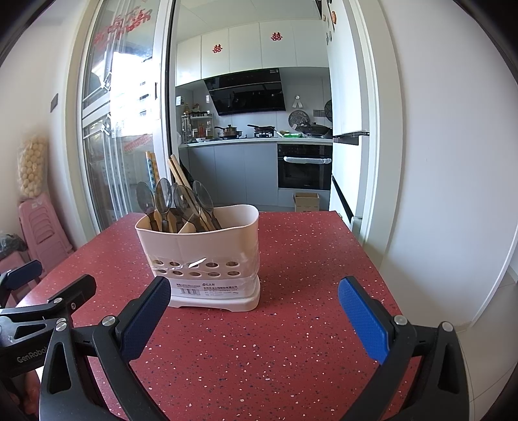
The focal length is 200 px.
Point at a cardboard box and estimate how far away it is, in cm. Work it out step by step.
Position in the image: (306, 202)
Edge pixels: (294, 202), (319, 202)
Apparent size = 319 - 294 = 25 px
True size: about 23.6 cm
Distance = focal length * true size / apparent size = 200 * 23.6 / 25 = 188.8 cm
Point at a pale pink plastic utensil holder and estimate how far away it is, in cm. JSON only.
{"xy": [213, 268], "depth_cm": 23.3}
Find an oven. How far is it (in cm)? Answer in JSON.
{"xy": [304, 165], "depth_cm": 186.1}
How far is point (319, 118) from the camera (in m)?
2.048
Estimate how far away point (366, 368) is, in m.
0.153
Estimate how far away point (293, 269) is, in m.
0.348
